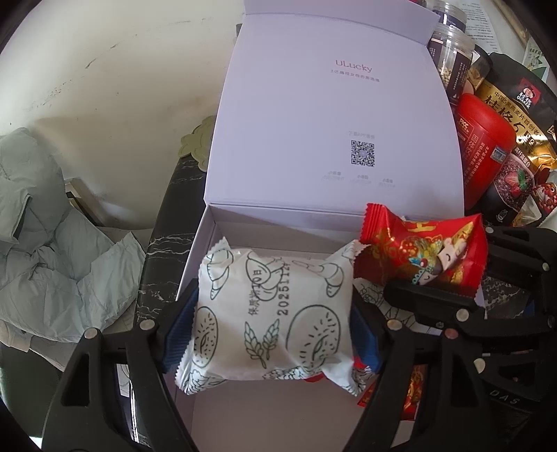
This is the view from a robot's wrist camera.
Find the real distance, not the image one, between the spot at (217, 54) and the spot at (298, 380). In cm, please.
42.4cm
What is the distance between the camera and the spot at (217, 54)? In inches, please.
10.1in
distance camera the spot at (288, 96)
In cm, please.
14.6cm
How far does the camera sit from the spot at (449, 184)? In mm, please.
137mm
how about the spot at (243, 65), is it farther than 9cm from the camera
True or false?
true
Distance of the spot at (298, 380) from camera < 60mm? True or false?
false
